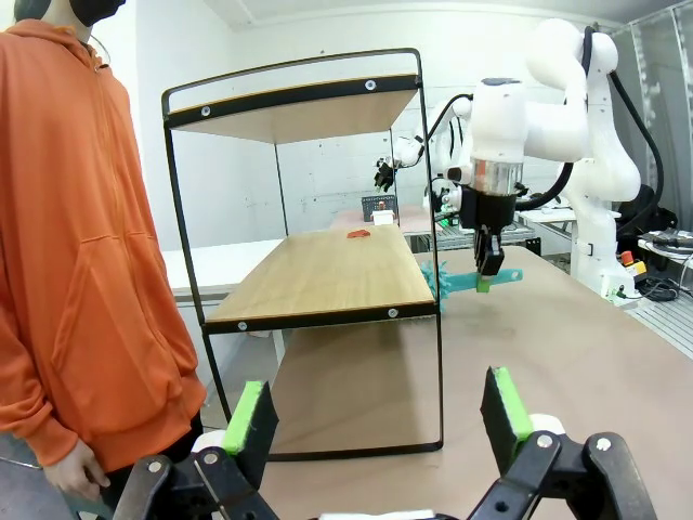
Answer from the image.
range offset pixel [344, 238] behind pixel [83, 283] (m) ... 0.214
viewer distance to pixel [577, 399] (m) ... 0.388
depth reading for pixel [94, 454] (m) ... 0.399
pixel [384, 206] camera range (m) ... 2.200
deeper object, pixel [607, 22] vs pixel [306, 401] ... pixel [607, 22]
pixel [607, 22] → pixel [94, 454] length (m) ... 4.772
